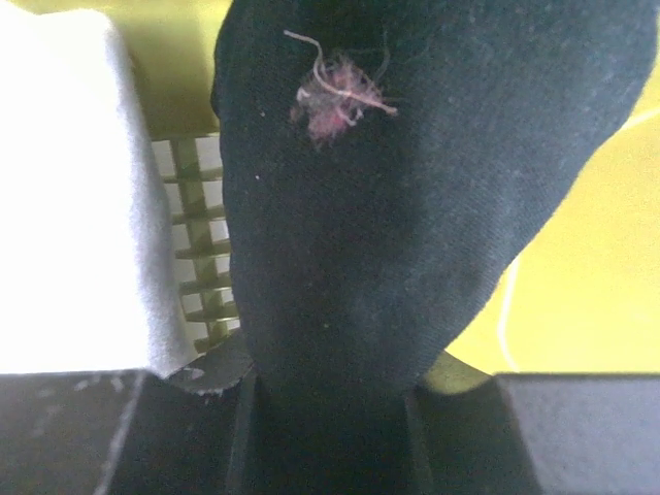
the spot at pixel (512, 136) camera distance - 6 cm
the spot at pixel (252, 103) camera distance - 7 cm
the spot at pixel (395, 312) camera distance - 6 cm
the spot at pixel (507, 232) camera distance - 6 cm
